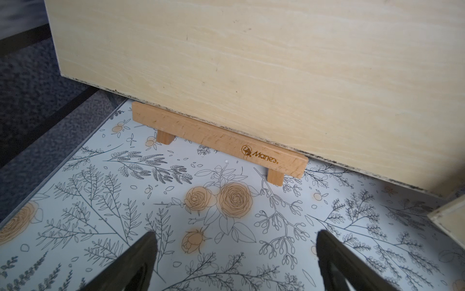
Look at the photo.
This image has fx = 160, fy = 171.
- teleop check: sideways distance from claw to the wooden easel strip at x=281, y=160 in centimetres?
- About 4.4 centimetres right.
- I'm the arm. In my wrist camera, how far is the wooden easel strip at x=281, y=160 above or below where I'm pointing in centimetres?
- Approximately 0.6 centimetres up.
- how far do the fingers have to go forward to get to the wooden easel strip at x=281, y=160
Measure in centimetres.
- Still 6.9 centimetres.
